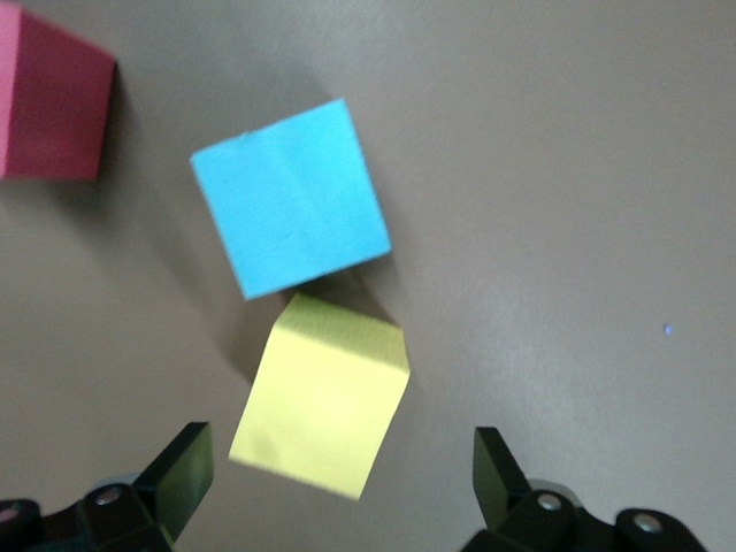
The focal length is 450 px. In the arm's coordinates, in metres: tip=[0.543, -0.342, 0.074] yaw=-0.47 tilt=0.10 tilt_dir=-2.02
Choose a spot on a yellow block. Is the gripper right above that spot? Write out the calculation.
Yellow block: pixel (334, 373)
Going straight down, the gripper lands at: (346, 423)
Error right in the image ≈ -0.004 m
Error up in the image ≈ 0.023 m
Image right, in the arm's axes = (cos(yaw), sin(yaw)) = (cos(-0.47), sin(-0.47)) = (0.892, -0.453)
Image up, in the arm's axes = (-sin(yaw), cos(yaw)) = (0.453, 0.892)
Move = error right × image right + error up × image up = -0.004 × (0.892, -0.453) + 0.023 × (0.453, 0.892) = (0.007, 0.022) m
Goal = tip + move = (0.543, -0.342) + (0.007, 0.022) = (0.550, -0.320) m
Distance to move = √(0.007² + 0.022²) = 0.023 m
Lined up (within 0.02 m)? 0.023 ≥ 0.02, so no
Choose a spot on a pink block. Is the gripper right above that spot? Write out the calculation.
Pink block: pixel (54, 75)
Going straight down, the gripper lands at: (346, 423)
Error right in the image ≈ -0.115 m
Error up in the image ≈ 0.142 m
Image right, in the arm's axes = (cos(yaw), sin(yaw)) = (cos(-0.47), sin(-0.47)) = (0.892, -0.453)
Image up, in the arm's axes = (-sin(yaw), cos(yaw)) = (0.453, 0.892)
Move = error right × image right + error up × image up = -0.115 × (0.892, -0.453) + 0.142 × (0.453, 0.892) = (-0.038, 0.179) m
Goal = tip + move = (0.543, -0.342) + (-0.038, 0.179) = (0.505, -0.163) m
Distance to move = √((-0.038)² + 0.179²) = 0.183 m
Lined up (within 0.02 m)? 0.183 ≥ 0.02, so no
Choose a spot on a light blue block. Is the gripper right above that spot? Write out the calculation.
Light blue block: pixel (288, 189)
Going straight down, the gripper lands at: (346, 423)
Error right in the image ≈ -0.019 m
Error up in the image ≈ 0.096 m
Image right, in the arm's axes = (cos(yaw), sin(yaw)) = (cos(-0.47), sin(-0.47)) = (0.892, -0.453)
Image up, in the arm's axes = (-sin(yaw), cos(yaw)) = (0.453, 0.892)
Move = error right × image right + error up × image up = -0.019 × (0.892, -0.453) + 0.096 × (0.453, 0.892) = (0.027, 0.094) m
Goal = tip + move = (0.543, -0.342) + (0.027, 0.094) = (0.570, -0.248) m
Distance to move = √(0.027² + 0.094²) = 0.098 m
Lined up (within 0.02 m)? 0.098 ≥ 0.02, so no
